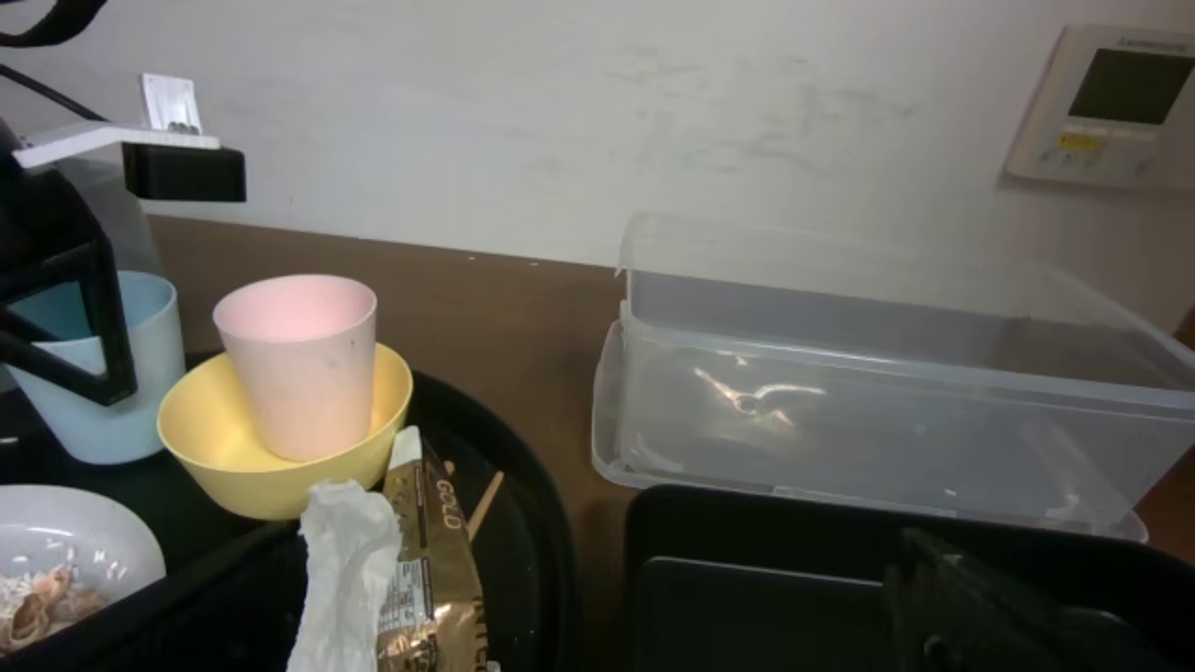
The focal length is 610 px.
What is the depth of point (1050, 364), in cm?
42.4
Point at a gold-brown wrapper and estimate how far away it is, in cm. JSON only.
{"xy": [434, 609], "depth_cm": 22.4}
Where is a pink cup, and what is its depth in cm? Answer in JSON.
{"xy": [295, 318], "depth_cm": 33.2}
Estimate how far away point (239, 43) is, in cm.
55.4
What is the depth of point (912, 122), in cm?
53.5
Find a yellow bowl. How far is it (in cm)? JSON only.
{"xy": [254, 482], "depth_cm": 26.4}
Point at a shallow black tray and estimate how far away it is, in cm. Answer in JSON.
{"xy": [753, 568], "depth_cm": 30.5}
